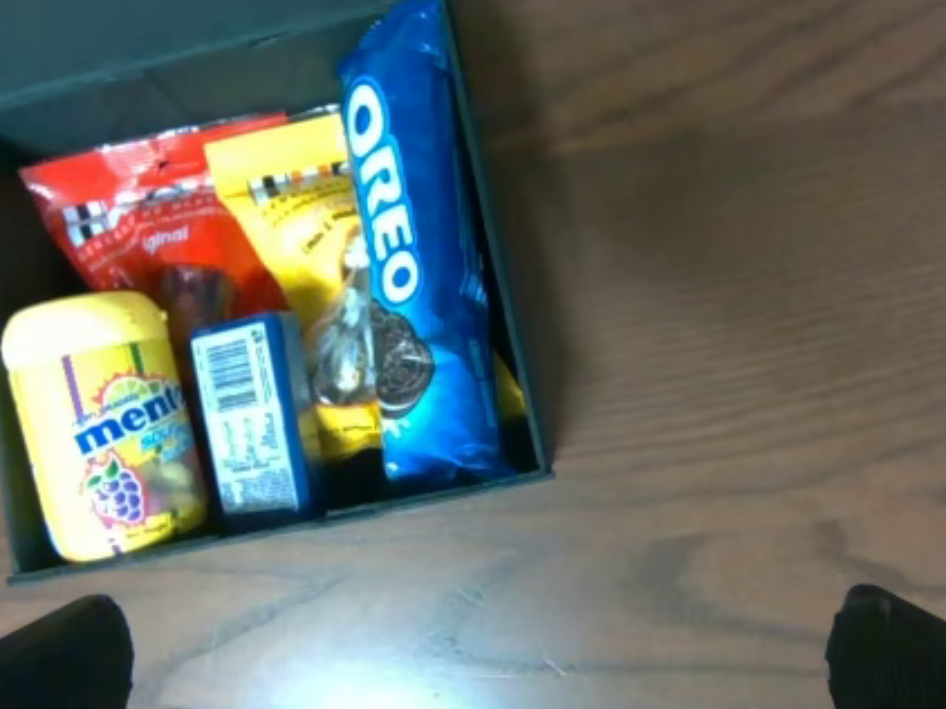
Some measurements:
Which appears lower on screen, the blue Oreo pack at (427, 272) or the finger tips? The finger tips
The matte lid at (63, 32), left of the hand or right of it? Left
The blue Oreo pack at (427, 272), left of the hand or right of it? Left
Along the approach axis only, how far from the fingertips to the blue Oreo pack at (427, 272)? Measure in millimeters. 167 mm
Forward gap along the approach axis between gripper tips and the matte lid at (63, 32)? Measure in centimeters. 24 cm
